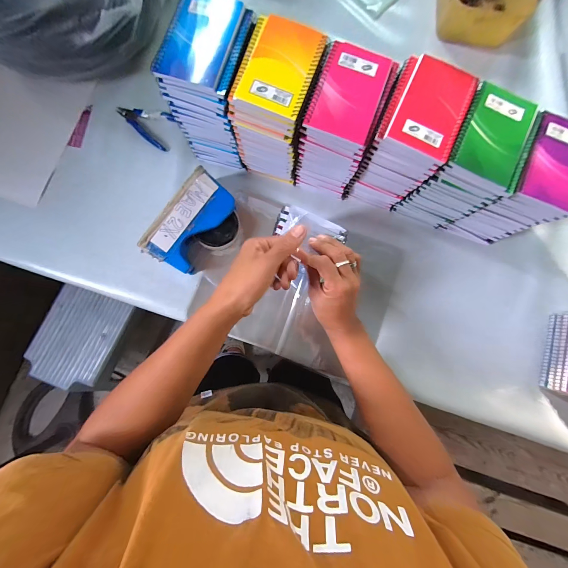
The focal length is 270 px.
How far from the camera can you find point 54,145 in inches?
18.69

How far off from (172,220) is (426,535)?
0.457 m

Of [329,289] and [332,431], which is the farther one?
[329,289]

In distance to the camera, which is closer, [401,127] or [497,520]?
[401,127]

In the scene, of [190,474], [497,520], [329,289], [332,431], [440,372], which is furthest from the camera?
[497,520]

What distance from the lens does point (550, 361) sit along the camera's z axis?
0.463m

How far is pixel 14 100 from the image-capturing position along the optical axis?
47.7 centimetres

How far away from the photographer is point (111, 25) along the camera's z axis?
387mm

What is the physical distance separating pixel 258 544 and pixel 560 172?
53.0 cm

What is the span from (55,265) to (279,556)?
0.519m

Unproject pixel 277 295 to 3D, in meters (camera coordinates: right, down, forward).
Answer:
(-0.012, 0.023, 0.542)

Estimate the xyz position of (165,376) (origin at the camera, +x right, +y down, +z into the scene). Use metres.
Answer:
(-0.125, 0.097, 0.279)

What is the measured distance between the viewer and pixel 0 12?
33.1cm

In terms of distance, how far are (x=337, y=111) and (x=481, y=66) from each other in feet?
1.573

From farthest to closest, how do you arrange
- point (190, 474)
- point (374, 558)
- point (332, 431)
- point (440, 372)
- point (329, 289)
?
point (440, 372) → point (329, 289) → point (332, 431) → point (190, 474) → point (374, 558)

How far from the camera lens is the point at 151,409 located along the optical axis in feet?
0.922

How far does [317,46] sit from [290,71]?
0.166ft

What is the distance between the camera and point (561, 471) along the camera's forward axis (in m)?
1.049

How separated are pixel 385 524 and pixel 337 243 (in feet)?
0.878

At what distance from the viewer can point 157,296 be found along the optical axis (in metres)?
0.465

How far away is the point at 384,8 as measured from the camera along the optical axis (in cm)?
54.9

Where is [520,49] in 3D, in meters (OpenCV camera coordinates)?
(0.502, -0.499, 0.564)

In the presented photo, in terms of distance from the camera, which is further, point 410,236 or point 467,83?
point 410,236
